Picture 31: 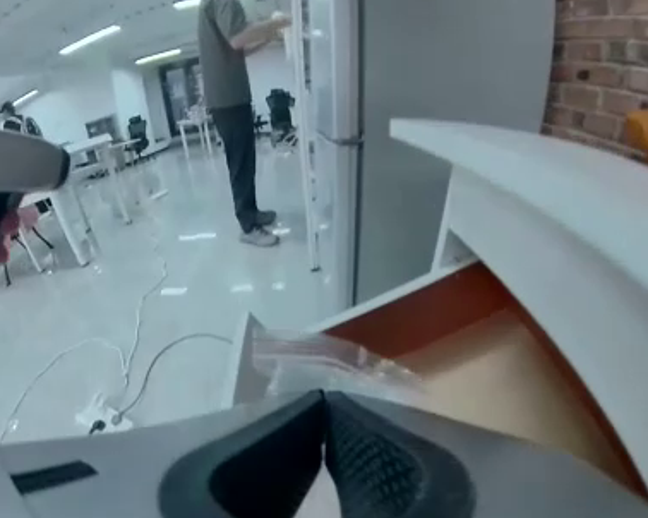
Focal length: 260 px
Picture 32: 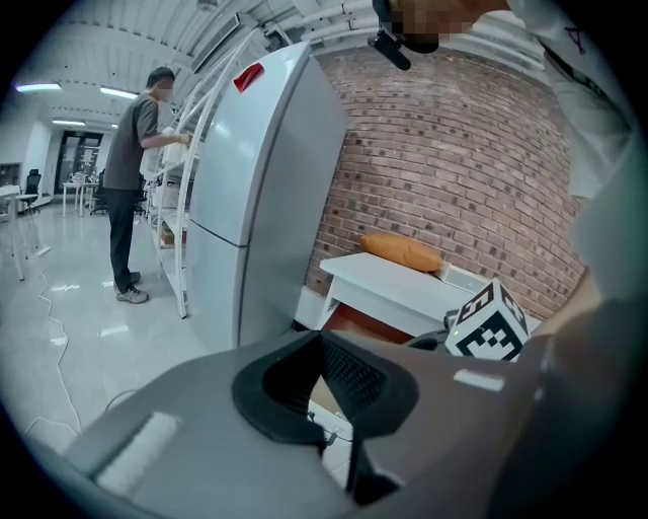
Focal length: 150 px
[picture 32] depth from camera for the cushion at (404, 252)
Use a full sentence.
The cushion at (404, 252) sits 24.5 in from the camera.

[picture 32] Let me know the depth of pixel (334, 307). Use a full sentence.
Pixel (334, 307) is at a depth of 15.9 in.

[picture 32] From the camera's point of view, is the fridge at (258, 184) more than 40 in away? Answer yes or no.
no

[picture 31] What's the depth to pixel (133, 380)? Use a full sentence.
Seen from the camera, pixel (133, 380) lies at a depth of 32.9 in.

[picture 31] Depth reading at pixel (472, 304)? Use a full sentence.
From the lens, pixel (472, 304) is about 10.2 in away.

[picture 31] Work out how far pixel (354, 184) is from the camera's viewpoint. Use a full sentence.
Measured from the camera, pixel (354, 184) is 21.0 in away.

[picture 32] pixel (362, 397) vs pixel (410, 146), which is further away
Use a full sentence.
Of pixel (362, 397) and pixel (410, 146), the camera is farther from pixel (410, 146).

